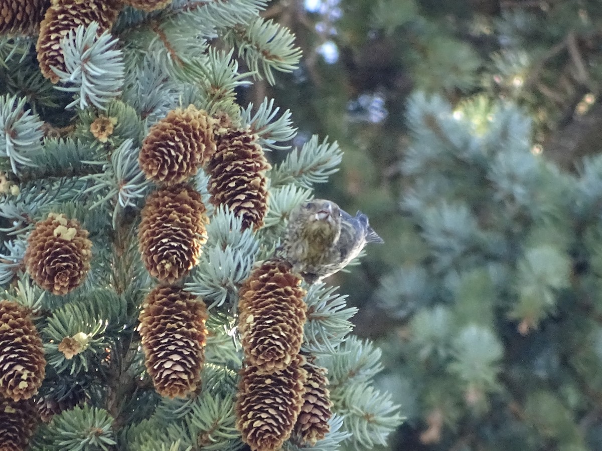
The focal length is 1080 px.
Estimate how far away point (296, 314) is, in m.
0.748
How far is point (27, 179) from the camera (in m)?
0.799
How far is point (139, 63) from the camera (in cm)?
85.9
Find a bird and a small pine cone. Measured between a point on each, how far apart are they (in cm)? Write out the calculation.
Bird: pixel (324, 238), depth ≈ 80.5 cm
Small pine cone: pixel (272, 316), depth ≈ 74.0 cm
Difference across the image ≈ 6.4 cm
Depth difference = 80.5 - 74.0 = 6.5 cm
Distance = sqrt(difference across the image^2 + depth difference^2) = sqrt(6.4^2 + 6.5^2) = 9.1 cm
